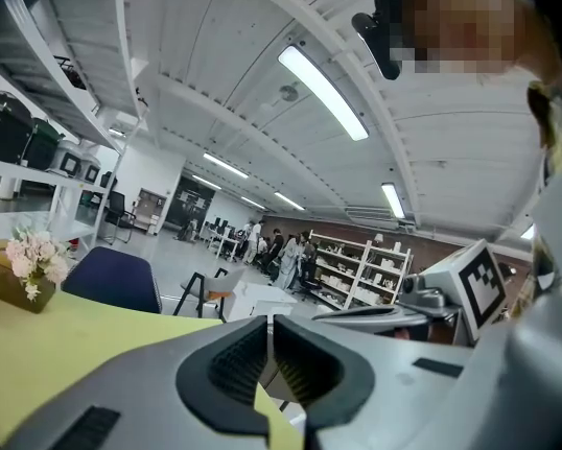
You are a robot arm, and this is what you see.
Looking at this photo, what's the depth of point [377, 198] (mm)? 3368 mm
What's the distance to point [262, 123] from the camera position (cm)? 245.9 cm
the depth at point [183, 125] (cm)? 295.0 cm
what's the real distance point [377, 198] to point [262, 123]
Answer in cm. 288.8 cm
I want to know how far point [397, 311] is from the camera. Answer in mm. 125 mm
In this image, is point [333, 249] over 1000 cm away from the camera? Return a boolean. false
